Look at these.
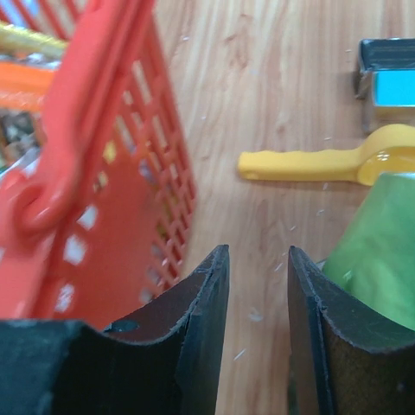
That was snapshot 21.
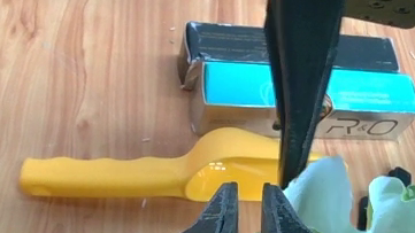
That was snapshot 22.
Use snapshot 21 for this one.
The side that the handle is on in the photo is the right.
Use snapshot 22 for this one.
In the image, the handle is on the left.
